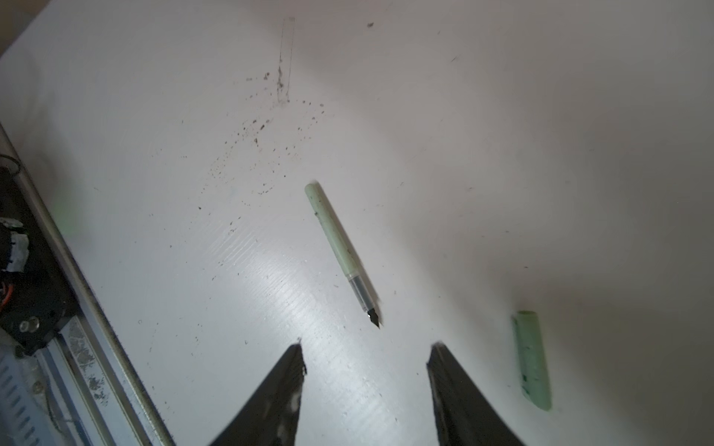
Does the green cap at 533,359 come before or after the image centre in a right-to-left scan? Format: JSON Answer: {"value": "before"}
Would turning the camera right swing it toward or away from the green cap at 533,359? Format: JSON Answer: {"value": "toward"}
